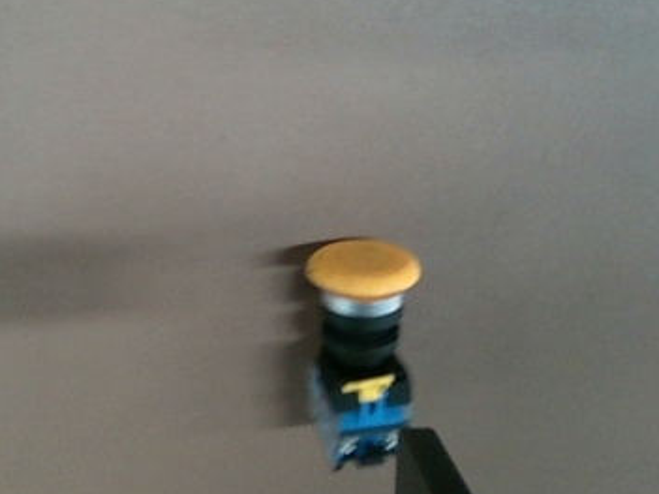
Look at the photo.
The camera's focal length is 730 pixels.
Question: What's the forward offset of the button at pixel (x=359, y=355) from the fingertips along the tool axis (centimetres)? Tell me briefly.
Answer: Something like 8.9 centimetres.

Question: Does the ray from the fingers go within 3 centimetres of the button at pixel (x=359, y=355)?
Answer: no

